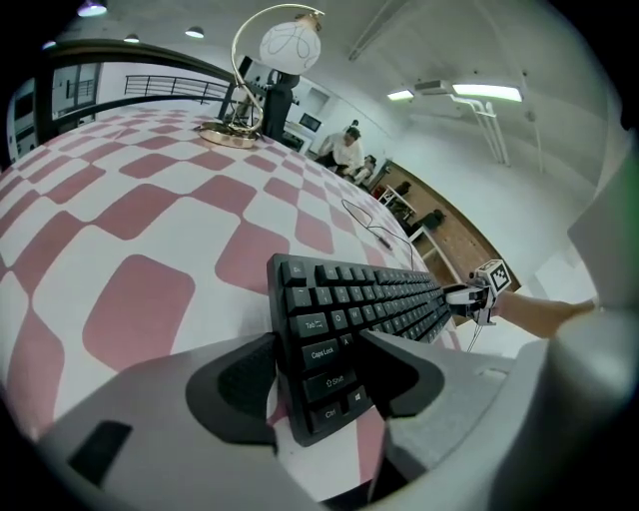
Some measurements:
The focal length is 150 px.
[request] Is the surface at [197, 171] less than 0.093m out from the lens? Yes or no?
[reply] No.
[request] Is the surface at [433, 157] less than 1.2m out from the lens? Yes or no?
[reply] No.
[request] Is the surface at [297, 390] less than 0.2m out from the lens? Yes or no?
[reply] Yes.
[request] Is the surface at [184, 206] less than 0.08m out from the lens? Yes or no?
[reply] No.
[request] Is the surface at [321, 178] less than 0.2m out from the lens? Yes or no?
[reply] No.
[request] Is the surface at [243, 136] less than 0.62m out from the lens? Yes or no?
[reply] Yes.
